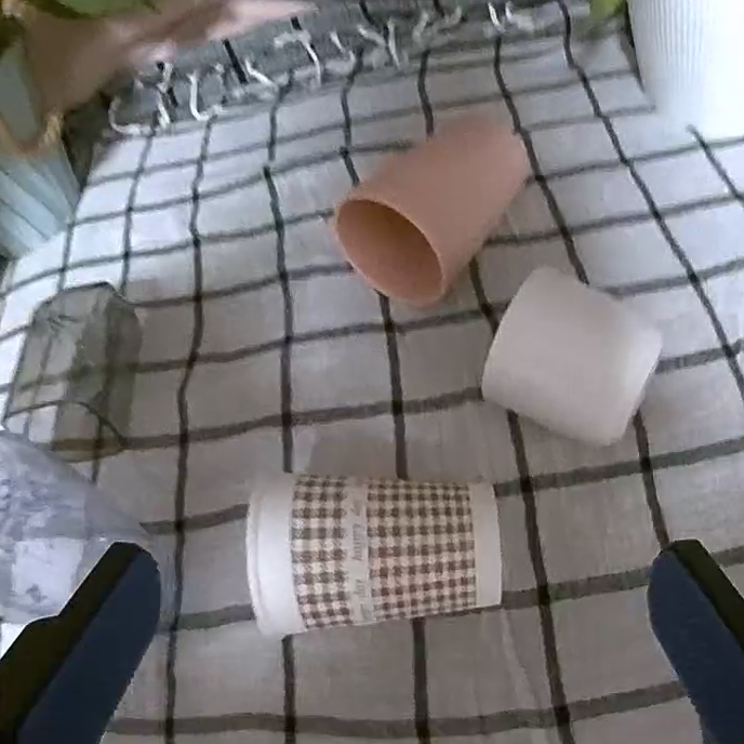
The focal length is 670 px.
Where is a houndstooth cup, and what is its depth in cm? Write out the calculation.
Location: (375, 555)
Endpoints: (244, 560), (501, 536)
Size in pixels = sqrt((501 - 244)^2 + (560 - 536)^2) = 258 px
Real size ≈ 9.5 cm
Distance from the camera = focal length * real size / size in pixels = 670 * 9.5 / 258 = 24.7 cm
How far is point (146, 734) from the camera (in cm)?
26.1
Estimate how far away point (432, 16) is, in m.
0.504
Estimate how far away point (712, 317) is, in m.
0.330
